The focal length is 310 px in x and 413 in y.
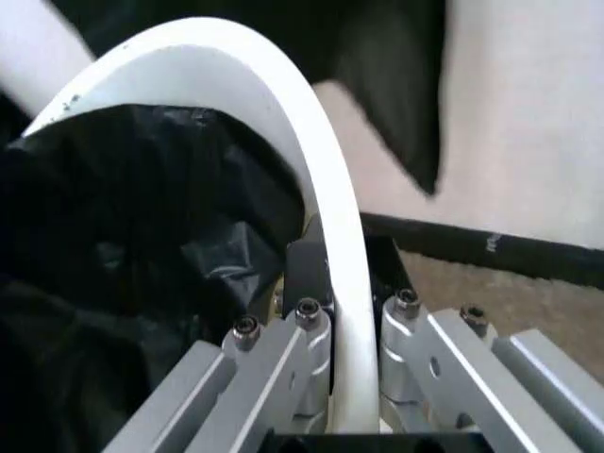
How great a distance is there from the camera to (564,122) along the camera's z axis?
0.205 meters

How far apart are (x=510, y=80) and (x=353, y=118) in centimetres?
12.1

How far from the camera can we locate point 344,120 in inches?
11.31

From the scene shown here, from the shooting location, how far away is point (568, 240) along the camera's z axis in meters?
0.279

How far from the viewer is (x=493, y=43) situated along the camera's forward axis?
0.191 metres

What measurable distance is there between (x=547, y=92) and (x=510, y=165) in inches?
2.29

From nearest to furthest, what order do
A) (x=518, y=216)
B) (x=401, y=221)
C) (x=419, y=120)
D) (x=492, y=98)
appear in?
(x=419, y=120)
(x=492, y=98)
(x=518, y=216)
(x=401, y=221)

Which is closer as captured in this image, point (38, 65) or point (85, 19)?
point (85, 19)

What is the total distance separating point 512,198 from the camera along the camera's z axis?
270 mm

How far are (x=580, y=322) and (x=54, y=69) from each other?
67.2cm

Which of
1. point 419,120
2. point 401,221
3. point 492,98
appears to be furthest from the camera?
point 401,221

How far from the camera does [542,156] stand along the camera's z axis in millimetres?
229

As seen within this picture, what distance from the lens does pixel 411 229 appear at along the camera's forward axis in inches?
14.33

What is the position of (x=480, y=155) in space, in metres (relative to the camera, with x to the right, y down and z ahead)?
(0.151, -0.045, 0.252)

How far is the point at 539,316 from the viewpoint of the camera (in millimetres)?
326

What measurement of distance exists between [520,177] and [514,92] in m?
0.070

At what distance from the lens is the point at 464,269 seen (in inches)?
14.61

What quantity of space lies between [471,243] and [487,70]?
0.581 feet

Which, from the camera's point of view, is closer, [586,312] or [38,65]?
[586,312]

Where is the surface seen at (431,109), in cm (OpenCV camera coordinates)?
(6.9, -4.6, 15.9)

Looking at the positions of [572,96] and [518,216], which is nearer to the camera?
[572,96]

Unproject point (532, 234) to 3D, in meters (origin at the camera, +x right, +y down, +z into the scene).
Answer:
(0.225, 0.005, 0.291)
